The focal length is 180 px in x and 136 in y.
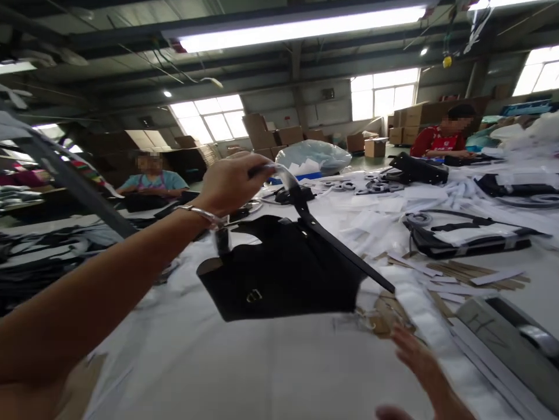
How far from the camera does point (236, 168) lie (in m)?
0.25

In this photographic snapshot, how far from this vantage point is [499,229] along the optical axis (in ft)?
1.57

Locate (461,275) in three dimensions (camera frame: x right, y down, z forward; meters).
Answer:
(0.497, 0.238, 0.425)

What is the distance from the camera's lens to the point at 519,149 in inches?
49.16

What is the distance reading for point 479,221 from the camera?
55.7 cm

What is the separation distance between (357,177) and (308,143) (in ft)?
5.29

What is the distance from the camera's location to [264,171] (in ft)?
0.90

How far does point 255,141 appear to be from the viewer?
372.1cm

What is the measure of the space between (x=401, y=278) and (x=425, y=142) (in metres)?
1.72

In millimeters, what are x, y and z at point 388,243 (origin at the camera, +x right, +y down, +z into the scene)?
(390, 161, 596)

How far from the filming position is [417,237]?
55.9 centimetres

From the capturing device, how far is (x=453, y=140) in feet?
4.51

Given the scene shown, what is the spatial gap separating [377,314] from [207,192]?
49.9cm

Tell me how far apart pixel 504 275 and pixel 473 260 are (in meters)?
0.07

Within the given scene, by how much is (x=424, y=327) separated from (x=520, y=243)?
19.39 inches

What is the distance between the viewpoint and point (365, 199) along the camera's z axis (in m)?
0.95

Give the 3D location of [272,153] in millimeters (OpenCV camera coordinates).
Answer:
(-133, -1686, 4153)
